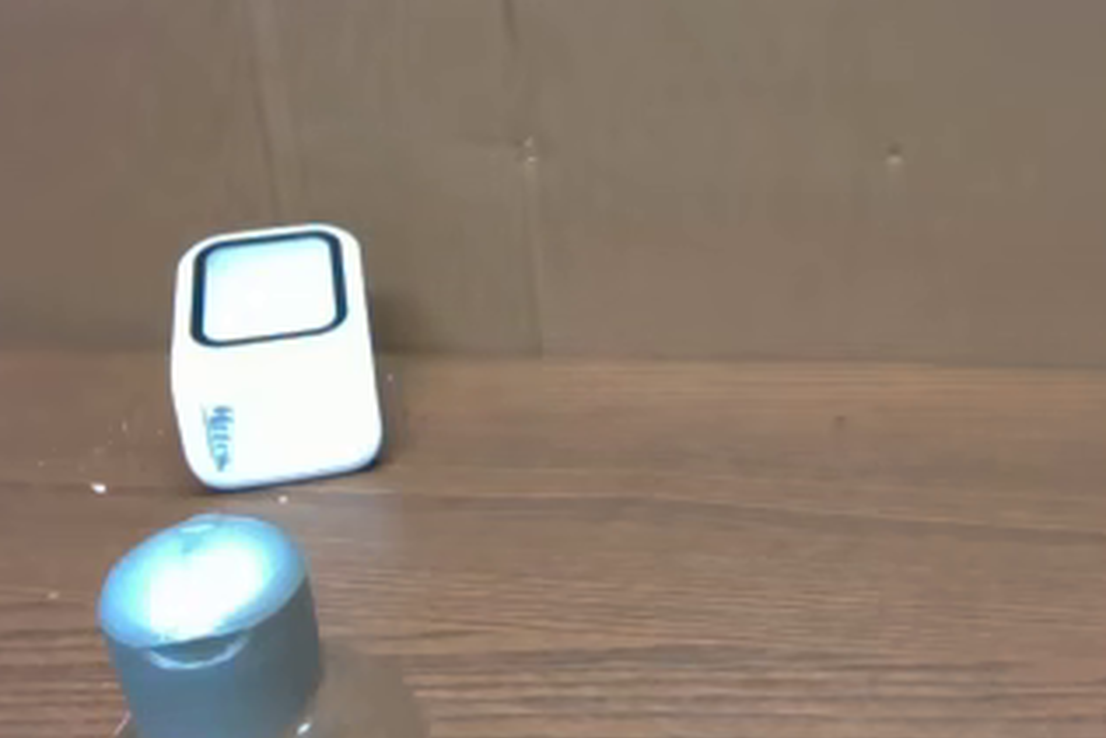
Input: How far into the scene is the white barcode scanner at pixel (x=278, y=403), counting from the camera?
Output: 51.1 cm
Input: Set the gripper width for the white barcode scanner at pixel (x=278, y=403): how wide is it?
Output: 8.8 cm
